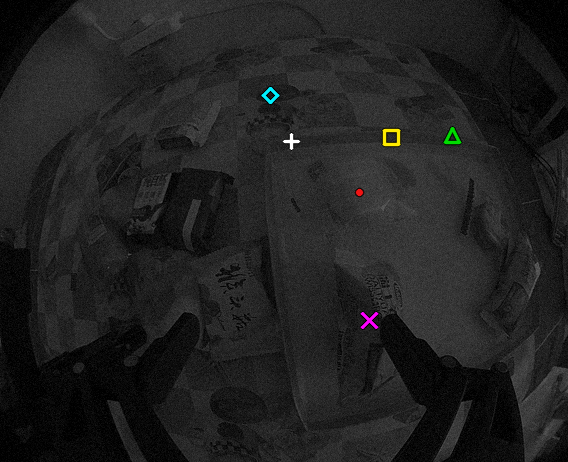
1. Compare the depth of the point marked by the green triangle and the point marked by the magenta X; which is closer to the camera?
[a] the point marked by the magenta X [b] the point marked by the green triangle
a
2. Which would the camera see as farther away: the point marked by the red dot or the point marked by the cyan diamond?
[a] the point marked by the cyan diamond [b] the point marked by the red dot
a
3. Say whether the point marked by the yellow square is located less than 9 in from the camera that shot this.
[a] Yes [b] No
a
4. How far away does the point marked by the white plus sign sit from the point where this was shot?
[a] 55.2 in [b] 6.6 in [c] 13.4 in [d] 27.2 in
b
